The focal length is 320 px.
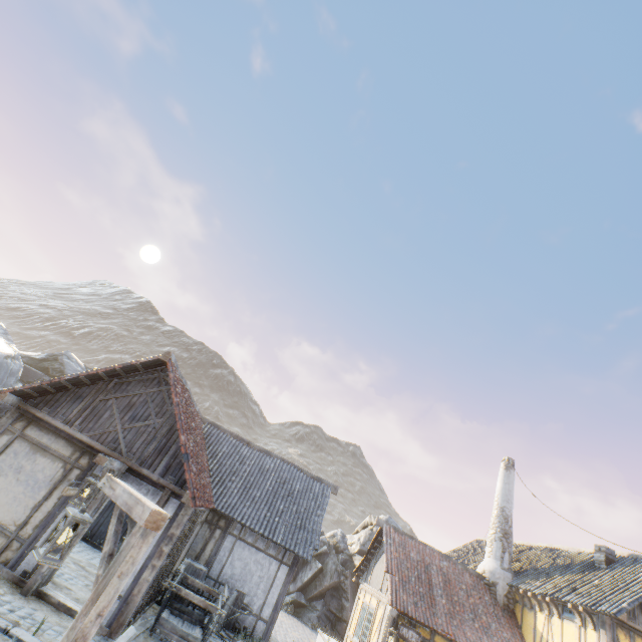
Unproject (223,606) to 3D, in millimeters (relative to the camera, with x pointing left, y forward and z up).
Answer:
(3194, 10484, -9321)

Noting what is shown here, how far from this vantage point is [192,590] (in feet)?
34.4

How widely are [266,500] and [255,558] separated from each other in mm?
2032

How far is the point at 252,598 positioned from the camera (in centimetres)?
1210

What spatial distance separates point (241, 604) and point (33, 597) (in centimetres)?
700

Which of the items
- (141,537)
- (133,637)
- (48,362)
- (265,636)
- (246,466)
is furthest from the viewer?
(48,362)

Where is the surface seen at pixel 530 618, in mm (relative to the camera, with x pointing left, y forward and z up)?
(-9249, 14195, -13153)

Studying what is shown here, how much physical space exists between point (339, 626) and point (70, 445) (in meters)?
19.0

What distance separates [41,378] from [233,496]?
1967 cm

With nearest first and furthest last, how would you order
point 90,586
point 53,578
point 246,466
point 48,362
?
point 53,578
point 90,586
point 246,466
point 48,362

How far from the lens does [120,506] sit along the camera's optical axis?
393 centimetres

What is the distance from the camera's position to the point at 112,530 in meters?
3.84

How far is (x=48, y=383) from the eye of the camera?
878cm

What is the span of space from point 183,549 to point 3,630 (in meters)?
5.40

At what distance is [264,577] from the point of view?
1248 cm

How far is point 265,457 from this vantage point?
15.8 meters

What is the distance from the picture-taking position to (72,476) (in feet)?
28.1

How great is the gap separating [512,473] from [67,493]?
20980mm

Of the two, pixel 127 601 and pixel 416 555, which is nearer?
pixel 127 601

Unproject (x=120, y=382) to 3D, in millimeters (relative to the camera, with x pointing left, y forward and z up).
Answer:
(6059, 9719, -1868)

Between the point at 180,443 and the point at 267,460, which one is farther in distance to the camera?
the point at 267,460

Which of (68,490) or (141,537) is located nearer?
(141,537)

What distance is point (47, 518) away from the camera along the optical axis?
803 cm
